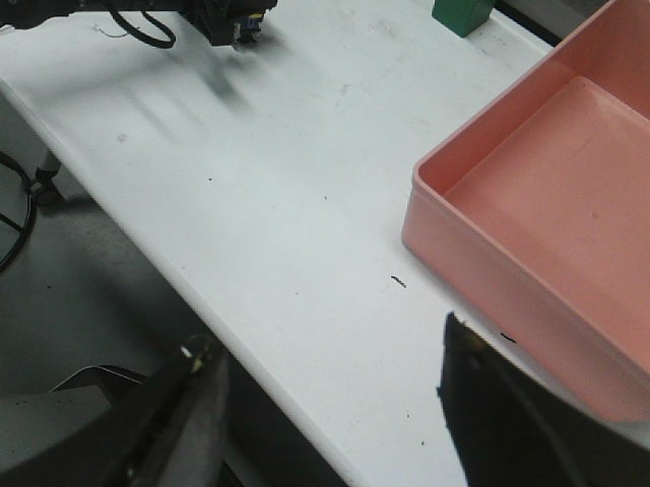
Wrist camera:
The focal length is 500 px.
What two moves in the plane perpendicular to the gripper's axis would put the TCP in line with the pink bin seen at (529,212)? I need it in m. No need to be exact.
right 0.19; down 0.07
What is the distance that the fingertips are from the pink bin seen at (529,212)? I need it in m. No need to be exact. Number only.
0.40
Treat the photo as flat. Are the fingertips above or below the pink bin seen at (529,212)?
below
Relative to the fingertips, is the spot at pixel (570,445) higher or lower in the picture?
lower
